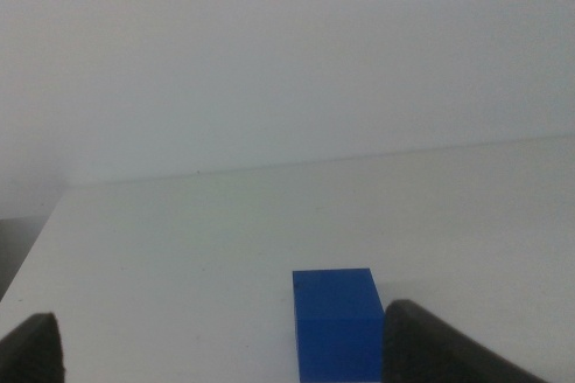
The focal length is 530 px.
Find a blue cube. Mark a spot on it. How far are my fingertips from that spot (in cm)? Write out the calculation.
Where the fingertips would meet: pixel (232, 339), depth ≈ 11.9 cm
Blue cube: pixel (338, 303), depth ≈ 31.6 cm
Forward = object depth - fingertip depth = 31.6 - 11.9 = 19.7 cm
Right of the fingertips ≈ 7.0 cm
Down from the fingertips ≈ 2.5 cm
Straight-line distance = sqrt(forward^2 + right^2 + down^2) = sqrt(19.7^2 + 7.0^2 + 2.5^2) = 21.1 cm
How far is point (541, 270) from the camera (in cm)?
40.4
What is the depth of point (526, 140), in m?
0.621
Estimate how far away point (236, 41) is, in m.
0.579
